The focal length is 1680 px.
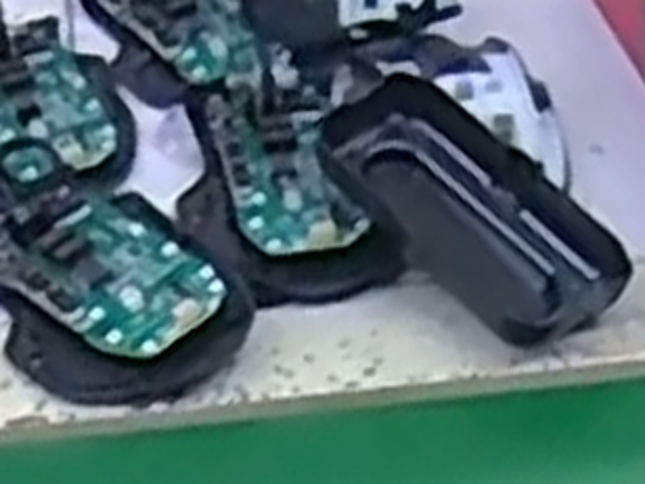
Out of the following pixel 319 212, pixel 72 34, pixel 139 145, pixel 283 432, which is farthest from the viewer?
pixel 72 34

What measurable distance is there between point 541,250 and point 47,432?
0.561 feet

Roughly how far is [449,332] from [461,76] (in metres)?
0.107

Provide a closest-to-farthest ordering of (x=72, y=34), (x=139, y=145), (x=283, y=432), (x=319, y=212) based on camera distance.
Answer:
1. (x=283, y=432)
2. (x=319, y=212)
3. (x=139, y=145)
4. (x=72, y=34)

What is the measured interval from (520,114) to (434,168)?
4.3cm

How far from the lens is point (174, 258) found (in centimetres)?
54.2

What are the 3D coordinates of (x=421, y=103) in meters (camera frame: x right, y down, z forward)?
(0.034, -0.047, 0.572)

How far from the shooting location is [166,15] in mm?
679

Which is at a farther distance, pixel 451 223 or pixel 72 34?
pixel 72 34

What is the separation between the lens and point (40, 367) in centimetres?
53.1

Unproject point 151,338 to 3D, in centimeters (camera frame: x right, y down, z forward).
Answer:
(-5.2, 2.9, 51.5)

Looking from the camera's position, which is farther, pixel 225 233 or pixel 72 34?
pixel 72 34

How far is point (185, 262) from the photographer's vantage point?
0.537 metres

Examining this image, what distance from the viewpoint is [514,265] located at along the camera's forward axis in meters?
0.560

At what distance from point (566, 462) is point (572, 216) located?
0.090 metres

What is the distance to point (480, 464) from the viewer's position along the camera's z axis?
490 mm

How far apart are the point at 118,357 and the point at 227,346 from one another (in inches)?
1.35

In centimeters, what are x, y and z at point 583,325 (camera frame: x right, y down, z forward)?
(8.4, 2.7, 54.3)

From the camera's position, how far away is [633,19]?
2.202 ft

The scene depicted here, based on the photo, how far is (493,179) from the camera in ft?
1.846

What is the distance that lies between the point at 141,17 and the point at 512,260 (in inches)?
8.13

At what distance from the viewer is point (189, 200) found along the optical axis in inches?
23.07

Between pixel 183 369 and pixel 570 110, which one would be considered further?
pixel 570 110
